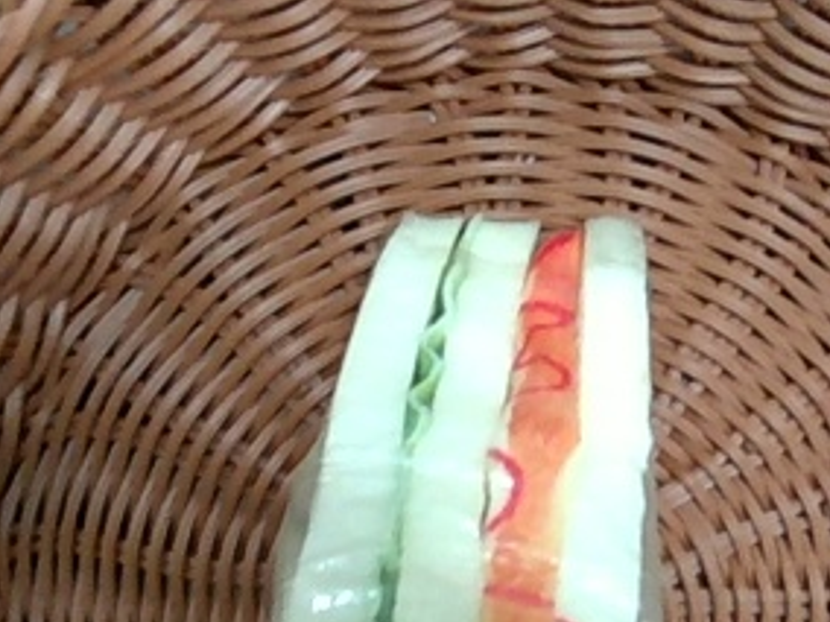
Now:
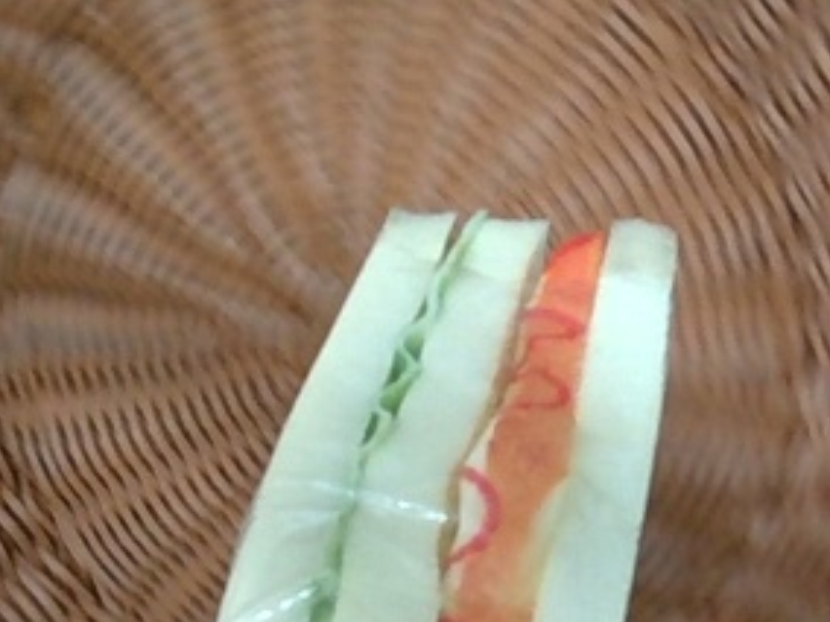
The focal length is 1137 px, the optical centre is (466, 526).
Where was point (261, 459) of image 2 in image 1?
out of view
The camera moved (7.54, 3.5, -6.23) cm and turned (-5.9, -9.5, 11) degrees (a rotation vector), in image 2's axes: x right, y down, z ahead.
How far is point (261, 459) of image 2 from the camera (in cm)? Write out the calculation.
In image 1: out of view, so can't triangulate
Depth by eye ≈ 30.9 cm
